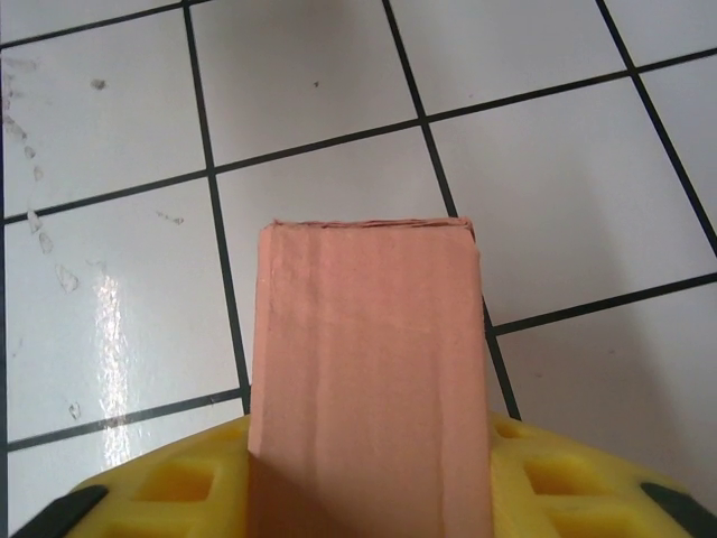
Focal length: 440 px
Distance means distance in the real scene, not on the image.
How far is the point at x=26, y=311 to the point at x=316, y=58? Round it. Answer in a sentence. The distance of the point at x=26, y=311 from the point at x=316, y=58 is about 17 cm.
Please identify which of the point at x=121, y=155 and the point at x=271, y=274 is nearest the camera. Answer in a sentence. In the comparison between the point at x=121, y=155 and the point at x=271, y=274, the closer to the camera is the point at x=271, y=274.
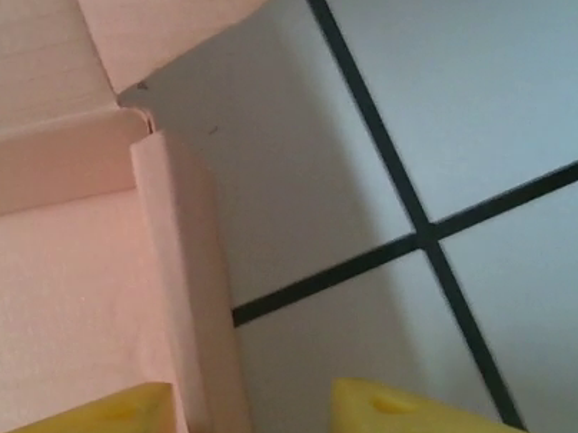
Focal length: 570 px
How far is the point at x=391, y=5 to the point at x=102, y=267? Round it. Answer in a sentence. The distance of the point at x=391, y=5 from the point at x=102, y=267 is about 9 cm.
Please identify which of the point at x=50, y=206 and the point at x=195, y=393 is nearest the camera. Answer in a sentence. In the comparison between the point at x=50, y=206 and the point at x=195, y=393, the closer to the camera is the point at x=195, y=393.
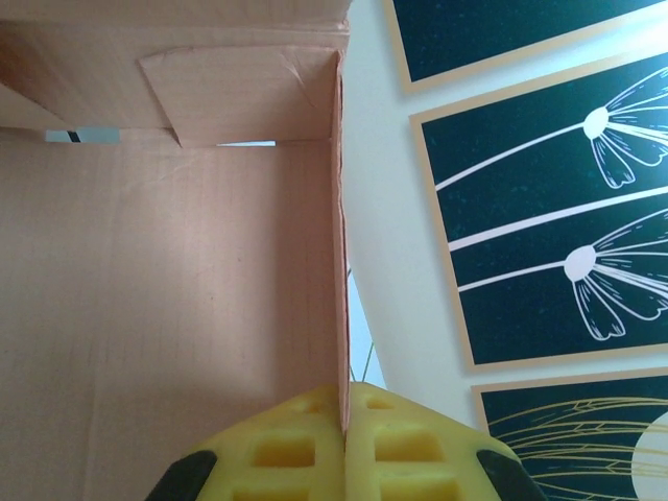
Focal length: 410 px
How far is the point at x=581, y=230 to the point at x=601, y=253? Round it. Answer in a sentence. The distance of the point at x=581, y=230 from the point at x=601, y=253 is about 3 cm.
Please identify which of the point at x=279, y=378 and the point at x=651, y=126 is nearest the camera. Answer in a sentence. In the comparison between the point at x=279, y=378 and the point at x=651, y=126, the closer to the camera is the point at x=279, y=378.
